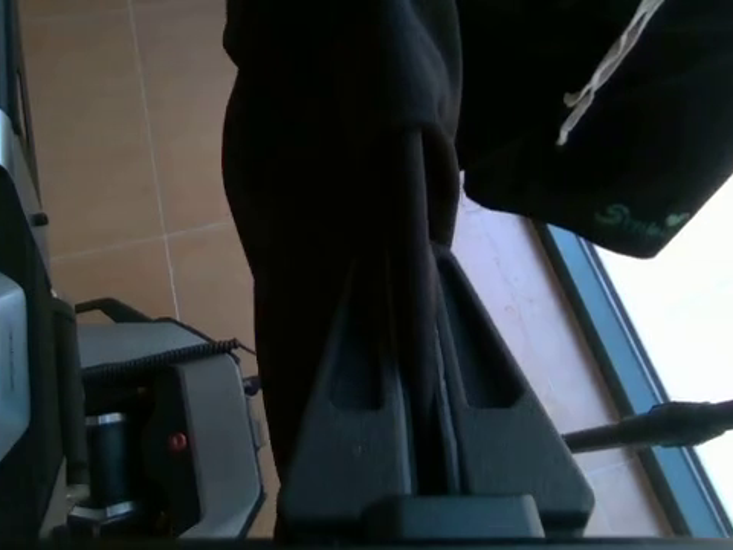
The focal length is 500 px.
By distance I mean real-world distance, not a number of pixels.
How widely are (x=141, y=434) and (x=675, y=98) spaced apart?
3.026ft

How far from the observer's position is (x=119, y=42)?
60.42 inches

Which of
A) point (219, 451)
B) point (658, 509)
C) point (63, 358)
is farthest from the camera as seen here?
point (658, 509)

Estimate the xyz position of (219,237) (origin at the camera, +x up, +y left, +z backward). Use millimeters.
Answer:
(96, 390, -1299)

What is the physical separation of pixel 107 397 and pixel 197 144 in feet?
2.559

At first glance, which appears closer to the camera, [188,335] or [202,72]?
[188,335]

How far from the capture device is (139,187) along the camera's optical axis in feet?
4.407

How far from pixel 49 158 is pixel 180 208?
0.413 m

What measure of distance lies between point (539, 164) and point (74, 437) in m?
0.502

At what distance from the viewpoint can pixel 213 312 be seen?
1.221 meters

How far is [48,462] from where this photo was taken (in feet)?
0.972

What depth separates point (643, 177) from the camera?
489mm

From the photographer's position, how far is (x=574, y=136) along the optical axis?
47.9cm

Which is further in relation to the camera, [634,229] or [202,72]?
[202,72]

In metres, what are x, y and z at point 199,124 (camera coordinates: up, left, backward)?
(0.435, 0.488, -1.431)

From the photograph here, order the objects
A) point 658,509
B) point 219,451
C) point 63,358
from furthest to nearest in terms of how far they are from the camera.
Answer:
point 658,509 → point 219,451 → point 63,358

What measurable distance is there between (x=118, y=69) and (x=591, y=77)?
1518mm

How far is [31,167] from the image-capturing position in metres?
0.389

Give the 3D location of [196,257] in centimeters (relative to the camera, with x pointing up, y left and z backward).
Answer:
(4.3, 44.3, -127.5)

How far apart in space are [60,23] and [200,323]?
1.134m

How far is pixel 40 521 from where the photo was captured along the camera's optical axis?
27.5 cm

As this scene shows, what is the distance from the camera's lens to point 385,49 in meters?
0.124

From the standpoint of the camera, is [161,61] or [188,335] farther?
[161,61]
